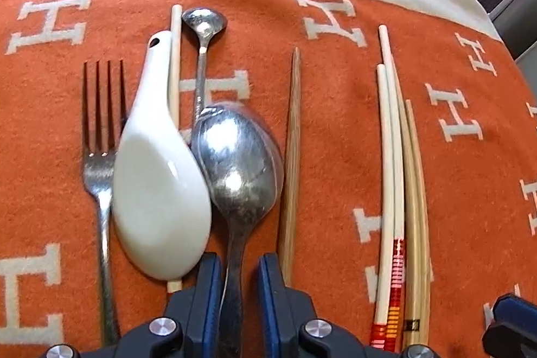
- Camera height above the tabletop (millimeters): 132
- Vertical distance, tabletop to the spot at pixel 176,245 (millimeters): 15
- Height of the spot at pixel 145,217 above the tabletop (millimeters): 16
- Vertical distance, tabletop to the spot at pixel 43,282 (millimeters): 0
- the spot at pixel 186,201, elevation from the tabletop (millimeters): 21
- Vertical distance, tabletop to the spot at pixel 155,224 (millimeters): 16
